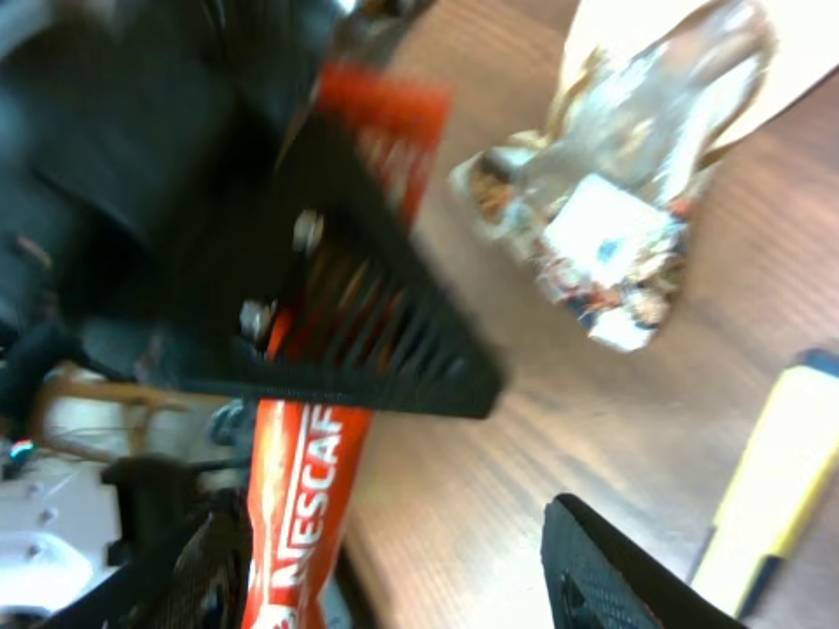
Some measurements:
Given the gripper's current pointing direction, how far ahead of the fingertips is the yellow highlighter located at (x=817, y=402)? About 114 mm, forward only.
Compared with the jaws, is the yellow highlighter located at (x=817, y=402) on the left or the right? The answer is right.
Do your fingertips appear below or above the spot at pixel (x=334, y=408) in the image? The fingertips appear below the spot at pixel (x=334, y=408) in the image.
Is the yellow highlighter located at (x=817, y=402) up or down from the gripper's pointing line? Move down.
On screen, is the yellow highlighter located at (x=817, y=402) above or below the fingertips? In the photo, the yellow highlighter located at (x=817, y=402) is above the fingertips.
